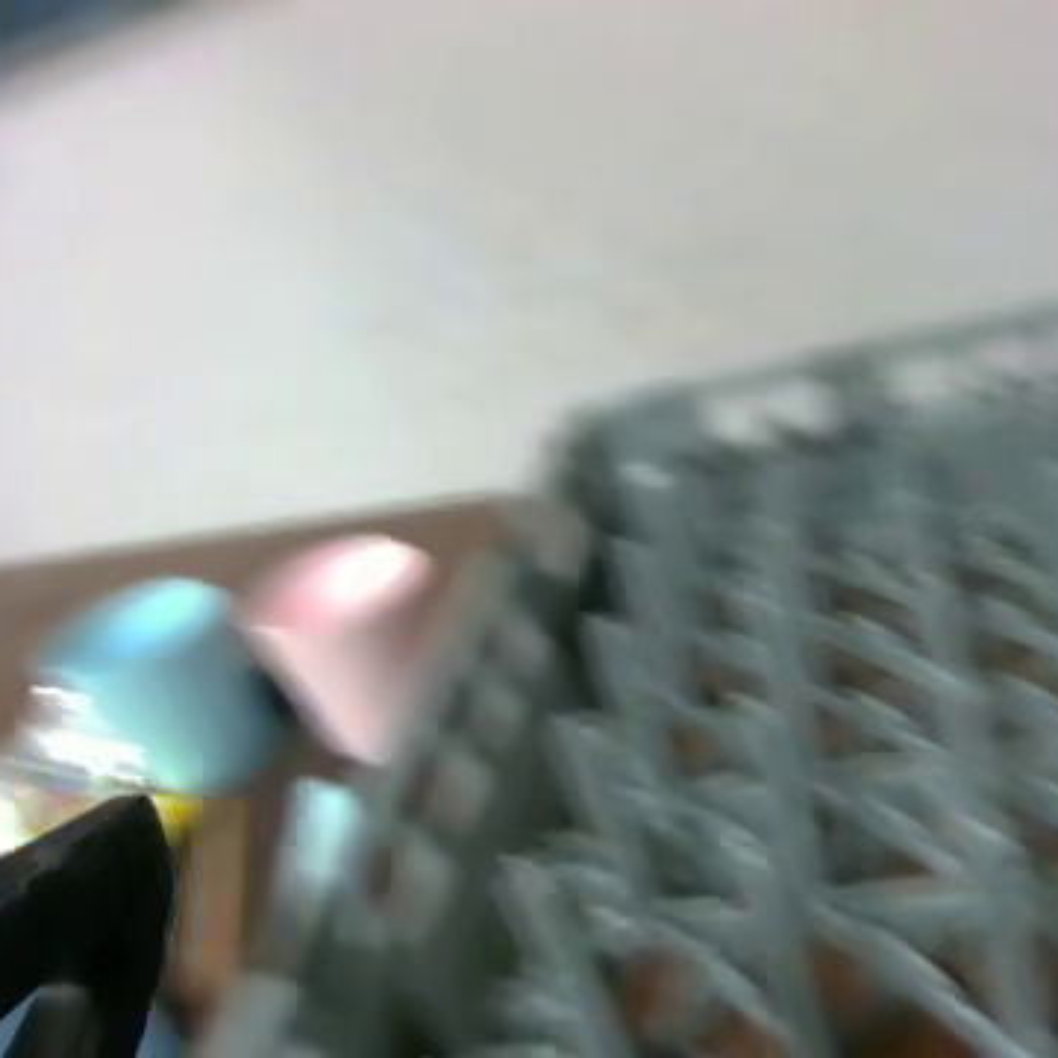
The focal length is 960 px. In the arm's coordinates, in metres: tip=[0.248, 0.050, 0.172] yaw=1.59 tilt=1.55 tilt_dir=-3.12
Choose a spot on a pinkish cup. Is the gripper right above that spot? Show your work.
Pinkish cup: pixel (351, 695)
Where the gripper would land: below the image
Gap right in the image ≈ -0.180 m
Gap up in the image ≈ 0.267 m
Image right, in the arm's axes = (cos(yaw), sin(yaw)) = (cos(1.59), sin(1.59)) = (-0.019, 1.000)
Image up, in the arm's axes = (-sin(yaw), cos(yaw)) = (-1.000, -0.019)
Move = gap right × image right + gap up × image up = -0.180 × (-0.019, 1.000) + 0.267 × (-1.000, -0.019) = (-0.264, -0.185) m
Target = tip + move = (0.248, 0.050) + (-0.264, -0.185) = (-0.016, -0.135) m
Distance to move = √((-0.264)² + (-0.185)²) = 0.322 m
Lined up (within 0.02 m)? 0.322 ≥ 0.02, so no
